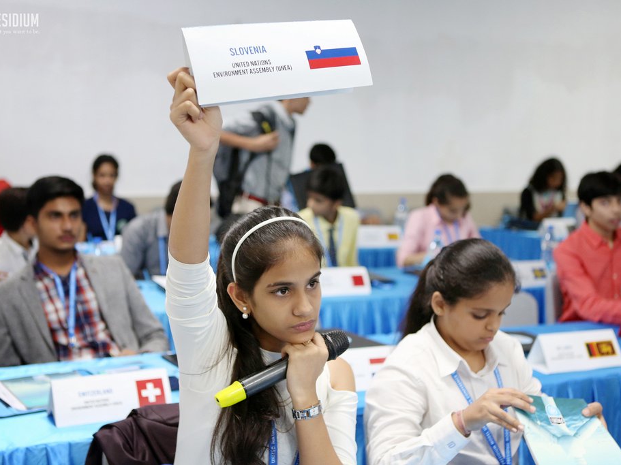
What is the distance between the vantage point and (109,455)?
1.47m

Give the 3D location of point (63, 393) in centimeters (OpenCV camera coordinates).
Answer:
(-65, 42, 186)

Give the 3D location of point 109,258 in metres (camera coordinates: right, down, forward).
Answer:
(-0.80, 0.10, 2.82)

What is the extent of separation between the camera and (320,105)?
24.1ft

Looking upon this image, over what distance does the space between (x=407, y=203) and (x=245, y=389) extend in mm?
6631

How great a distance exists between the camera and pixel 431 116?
7.79 meters

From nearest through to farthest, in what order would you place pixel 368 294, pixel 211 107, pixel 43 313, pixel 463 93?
pixel 211 107, pixel 43 313, pixel 368 294, pixel 463 93

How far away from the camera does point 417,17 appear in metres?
7.32

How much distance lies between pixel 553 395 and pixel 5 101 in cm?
512

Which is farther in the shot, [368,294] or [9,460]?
[368,294]

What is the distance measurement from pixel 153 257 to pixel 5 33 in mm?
1738

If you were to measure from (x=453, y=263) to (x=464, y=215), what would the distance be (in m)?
3.13

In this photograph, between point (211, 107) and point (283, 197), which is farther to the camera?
point (283, 197)

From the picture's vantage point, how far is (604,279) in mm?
3507

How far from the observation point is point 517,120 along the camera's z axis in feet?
26.8

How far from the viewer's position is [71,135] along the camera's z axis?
245 inches

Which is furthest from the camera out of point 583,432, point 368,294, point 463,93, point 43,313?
point 463,93

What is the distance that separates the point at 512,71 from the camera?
26.3 feet

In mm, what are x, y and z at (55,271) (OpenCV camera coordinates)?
(-952, 148, 2649)

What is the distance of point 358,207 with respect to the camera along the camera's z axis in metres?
7.54

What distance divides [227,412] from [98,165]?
5054 mm

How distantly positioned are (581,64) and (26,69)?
5999mm

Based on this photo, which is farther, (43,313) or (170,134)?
(170,134)
